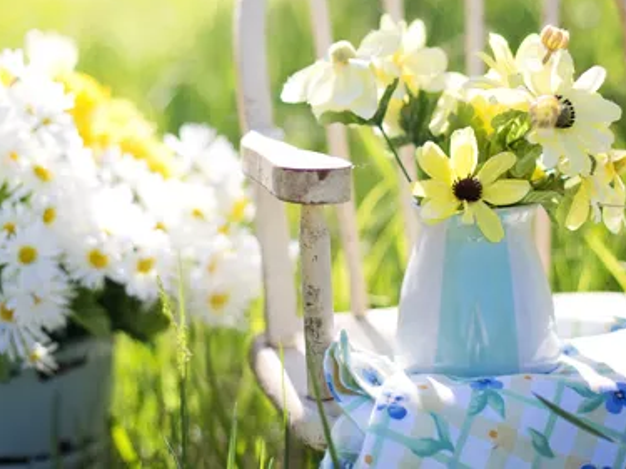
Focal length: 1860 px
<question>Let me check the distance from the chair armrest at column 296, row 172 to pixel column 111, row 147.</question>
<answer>about 0.44 metres</answer>
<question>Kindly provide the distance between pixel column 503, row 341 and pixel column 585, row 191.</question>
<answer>about 0.13 metres</answer>
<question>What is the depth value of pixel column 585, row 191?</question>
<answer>about 1.38 metres</answer>
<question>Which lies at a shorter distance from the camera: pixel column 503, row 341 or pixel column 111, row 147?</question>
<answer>pixel column 503, row 341</answer>
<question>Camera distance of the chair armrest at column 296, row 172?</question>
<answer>about 1.36 metres</answer>
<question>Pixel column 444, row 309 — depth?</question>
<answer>about 1.42 metres</answer>
